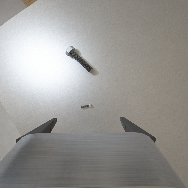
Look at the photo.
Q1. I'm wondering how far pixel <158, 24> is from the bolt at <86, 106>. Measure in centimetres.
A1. approximately 37.6 centimetres

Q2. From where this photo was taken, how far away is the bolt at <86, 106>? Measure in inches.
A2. approximately 15.0 inches

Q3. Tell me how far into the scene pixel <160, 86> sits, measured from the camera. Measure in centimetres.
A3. approximately 38.0 centimetres

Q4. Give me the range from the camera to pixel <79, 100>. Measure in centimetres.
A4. approximately 39.1 centimetres

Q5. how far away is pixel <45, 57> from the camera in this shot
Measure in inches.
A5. approximately 15.7 inches

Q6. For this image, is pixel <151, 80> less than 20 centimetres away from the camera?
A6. no

